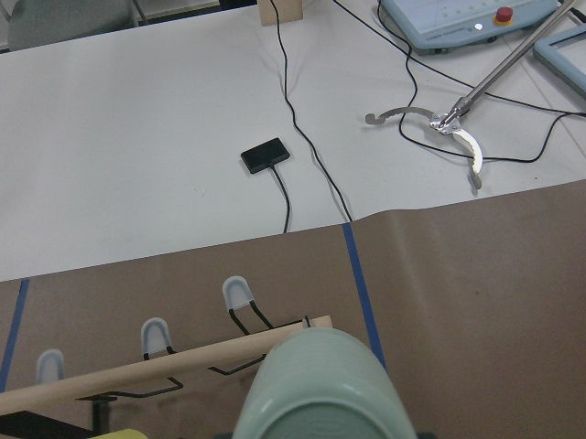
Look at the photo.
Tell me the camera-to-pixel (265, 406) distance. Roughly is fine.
About 13 cm.
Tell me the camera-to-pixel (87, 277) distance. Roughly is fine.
About 52 cm.
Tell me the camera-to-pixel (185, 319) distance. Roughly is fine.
About 48 cm.
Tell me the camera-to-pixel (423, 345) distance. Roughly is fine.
About 43 cm.
